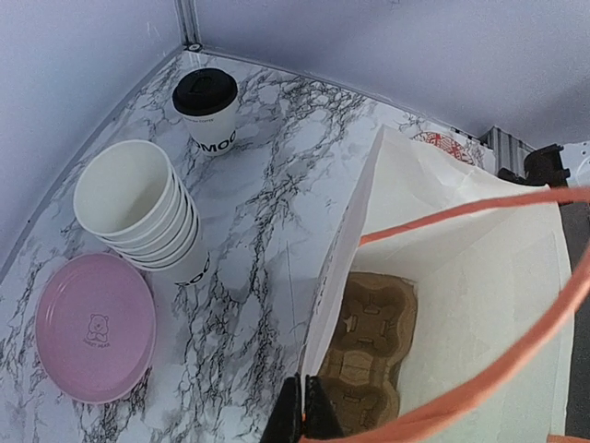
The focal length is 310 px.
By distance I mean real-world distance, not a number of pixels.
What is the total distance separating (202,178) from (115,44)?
34.4 cm

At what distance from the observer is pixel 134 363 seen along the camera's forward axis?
32.4 centimetres

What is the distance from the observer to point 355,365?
0.312m

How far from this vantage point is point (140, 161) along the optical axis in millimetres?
240

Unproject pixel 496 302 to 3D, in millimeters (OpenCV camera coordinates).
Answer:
(150, 57, 202)

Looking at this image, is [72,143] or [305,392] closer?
[305,392]

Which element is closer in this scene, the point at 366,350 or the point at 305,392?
the point at 305,392

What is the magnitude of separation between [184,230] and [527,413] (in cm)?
29.4

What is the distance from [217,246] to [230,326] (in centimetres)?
10.7

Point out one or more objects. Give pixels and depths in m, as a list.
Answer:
- pink plate (92, 328): 0.335 m
- brown cup carrier (373, 341): 0.322 m

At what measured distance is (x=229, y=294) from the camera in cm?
37.6

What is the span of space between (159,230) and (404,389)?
28.4cm

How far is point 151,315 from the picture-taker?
34.4 cm

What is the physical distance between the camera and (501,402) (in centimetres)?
15.5

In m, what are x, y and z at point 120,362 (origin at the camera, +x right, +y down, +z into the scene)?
(-0.227, 0.169, 0.322)

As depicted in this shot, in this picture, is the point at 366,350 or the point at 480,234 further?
the point at 366,350

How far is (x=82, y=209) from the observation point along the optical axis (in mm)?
205

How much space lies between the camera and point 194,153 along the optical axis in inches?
18.35
